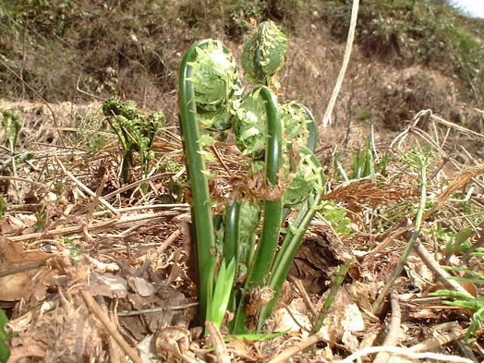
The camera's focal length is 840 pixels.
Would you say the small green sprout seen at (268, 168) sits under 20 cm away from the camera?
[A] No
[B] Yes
A
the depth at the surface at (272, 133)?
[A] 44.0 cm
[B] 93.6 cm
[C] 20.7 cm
A
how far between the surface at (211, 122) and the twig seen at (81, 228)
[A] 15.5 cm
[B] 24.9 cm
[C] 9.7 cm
A
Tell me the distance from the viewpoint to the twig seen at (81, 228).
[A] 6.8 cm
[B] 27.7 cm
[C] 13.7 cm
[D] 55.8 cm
D
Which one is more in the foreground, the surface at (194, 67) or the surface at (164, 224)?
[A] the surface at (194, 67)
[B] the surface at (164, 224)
A
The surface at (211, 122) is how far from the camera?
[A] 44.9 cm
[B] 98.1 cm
A
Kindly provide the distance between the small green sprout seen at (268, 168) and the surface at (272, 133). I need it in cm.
1.9 cm.
